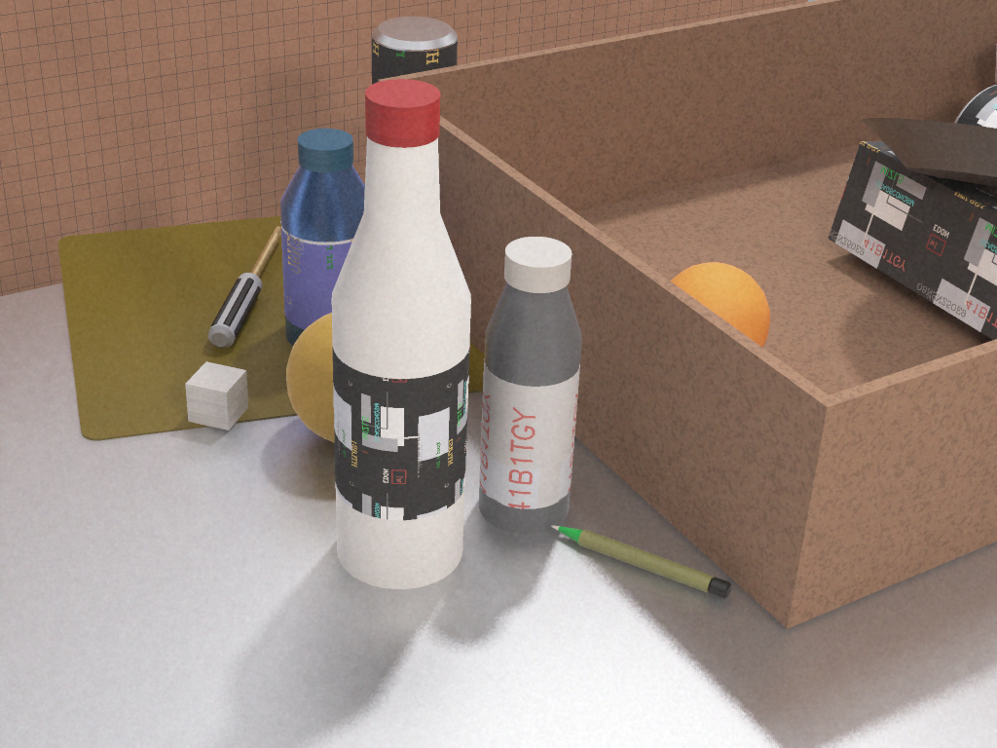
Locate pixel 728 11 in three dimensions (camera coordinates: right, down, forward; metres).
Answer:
(0.227, -0.358, 1.534)

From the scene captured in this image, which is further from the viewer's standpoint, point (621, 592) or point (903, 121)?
point (903, 121)

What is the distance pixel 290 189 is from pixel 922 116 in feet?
1.838

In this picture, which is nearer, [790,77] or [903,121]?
[903,121]

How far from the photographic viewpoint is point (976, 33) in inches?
46.21

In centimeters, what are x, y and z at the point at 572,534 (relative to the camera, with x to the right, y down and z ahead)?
(3.5, 7.7, 74.8)

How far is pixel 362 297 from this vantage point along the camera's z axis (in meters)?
0.645

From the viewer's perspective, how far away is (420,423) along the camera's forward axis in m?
0.670

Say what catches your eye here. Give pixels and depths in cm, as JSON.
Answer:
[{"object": "screwdriver", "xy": [240, 300], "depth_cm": 90.4}]

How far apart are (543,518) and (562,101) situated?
1.133ft

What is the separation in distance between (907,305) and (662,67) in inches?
8.91

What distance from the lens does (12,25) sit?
1180 millimetres

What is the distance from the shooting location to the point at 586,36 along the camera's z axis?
1460mm

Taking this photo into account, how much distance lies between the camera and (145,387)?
85.1 cm

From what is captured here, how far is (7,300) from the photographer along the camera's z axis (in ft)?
3.043

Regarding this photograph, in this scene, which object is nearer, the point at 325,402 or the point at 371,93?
the point at 371,93

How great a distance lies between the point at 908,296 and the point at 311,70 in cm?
59.1

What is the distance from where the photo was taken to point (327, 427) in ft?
2.567
